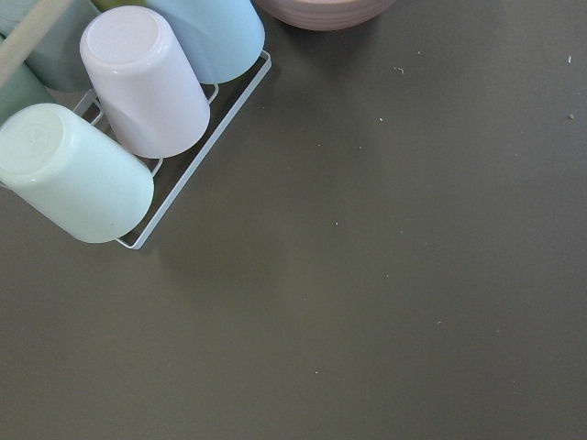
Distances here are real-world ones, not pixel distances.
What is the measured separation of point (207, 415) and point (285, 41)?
1.187ft

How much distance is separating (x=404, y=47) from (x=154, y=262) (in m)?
0.321

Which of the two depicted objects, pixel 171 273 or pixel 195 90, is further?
pixel 171 273

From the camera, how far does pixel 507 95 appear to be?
41.1 cm

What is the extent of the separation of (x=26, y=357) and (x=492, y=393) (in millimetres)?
415

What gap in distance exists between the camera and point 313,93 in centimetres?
41.9

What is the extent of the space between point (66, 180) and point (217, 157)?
0.567ft

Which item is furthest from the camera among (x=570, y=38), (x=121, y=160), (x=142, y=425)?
(x=570, y=38)

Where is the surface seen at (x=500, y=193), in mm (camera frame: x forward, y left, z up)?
(395, -191, 27)

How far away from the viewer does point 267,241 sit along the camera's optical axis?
396 mm

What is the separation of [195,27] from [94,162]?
11.1 cm

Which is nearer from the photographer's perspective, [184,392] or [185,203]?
[184,392]

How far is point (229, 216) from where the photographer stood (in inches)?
15.79

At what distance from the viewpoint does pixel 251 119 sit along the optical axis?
41.7 cm

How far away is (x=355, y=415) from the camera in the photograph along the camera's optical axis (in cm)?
36.7

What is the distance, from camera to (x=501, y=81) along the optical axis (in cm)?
41.4

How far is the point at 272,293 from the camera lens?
1.271 feet

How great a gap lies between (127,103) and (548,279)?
0.373 meters

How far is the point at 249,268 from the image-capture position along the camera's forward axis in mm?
392

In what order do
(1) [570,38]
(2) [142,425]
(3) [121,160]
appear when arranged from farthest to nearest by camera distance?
(1) [570,38] > (2) [142,425] > (3) [121,160]

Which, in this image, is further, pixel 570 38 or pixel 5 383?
pixel 570 38

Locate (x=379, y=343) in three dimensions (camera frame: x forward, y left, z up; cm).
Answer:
(37.7, -7.5, -10.7)

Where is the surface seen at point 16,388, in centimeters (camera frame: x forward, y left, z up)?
(38.1, 24.9, -14.9)
